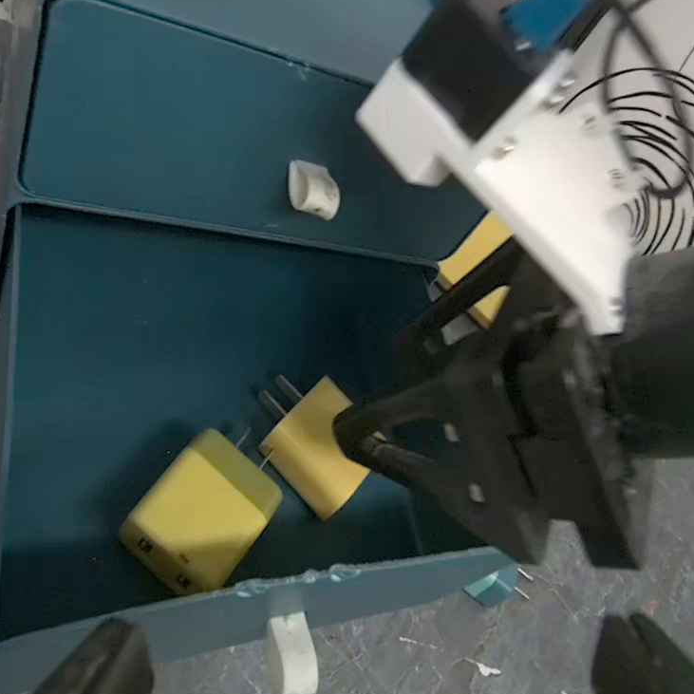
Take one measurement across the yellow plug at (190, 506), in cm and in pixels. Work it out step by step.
Actual size ≈ 4.0 cm
Edges: (159, 480), (245, 553)
Size in pixels = √((245 - 159)² + (553 - 480)²) = 113 px
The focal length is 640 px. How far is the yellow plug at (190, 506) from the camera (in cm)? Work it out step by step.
Distance from the camera = focal length × actual size / size in pixels = 640 × 4.0 / 113 = 22.7 cm
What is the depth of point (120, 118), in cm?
19.6
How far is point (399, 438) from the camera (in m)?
0.243
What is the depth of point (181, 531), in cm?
22.6
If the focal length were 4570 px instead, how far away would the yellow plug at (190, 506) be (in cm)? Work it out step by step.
Distance from the camera = focal length × actual size / size in pixels = 4570 × 4.0 / 113 = 161.8 cm
